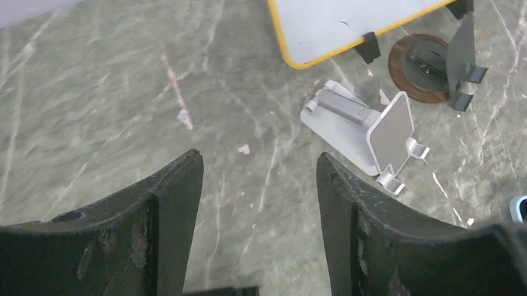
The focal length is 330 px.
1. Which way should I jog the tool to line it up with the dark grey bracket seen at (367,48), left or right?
Right.
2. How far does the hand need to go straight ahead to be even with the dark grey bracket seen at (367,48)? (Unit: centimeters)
~22.8 centimeters.
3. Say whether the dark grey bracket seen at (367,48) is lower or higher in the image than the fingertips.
Higher.
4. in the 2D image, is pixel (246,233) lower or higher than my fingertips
Lower.
